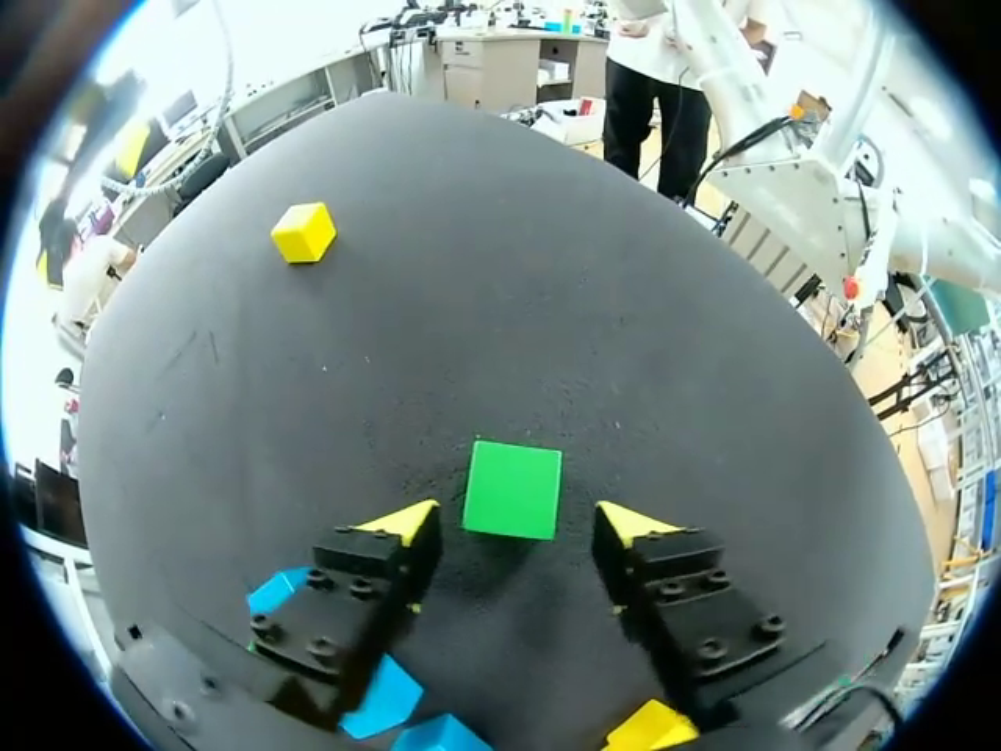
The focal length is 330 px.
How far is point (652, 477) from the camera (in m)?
0.135
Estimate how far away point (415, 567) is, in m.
0.079
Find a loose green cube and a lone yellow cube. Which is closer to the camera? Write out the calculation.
Loose green cube: at (513, 490), depth ≈ 10.3 cm
Lone yellow cube: at (305, 233), depth ≈ 16.0 cm
Depths: 10.3 < 16.0
Closer to the camera: loose green cube
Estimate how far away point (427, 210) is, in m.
0.202
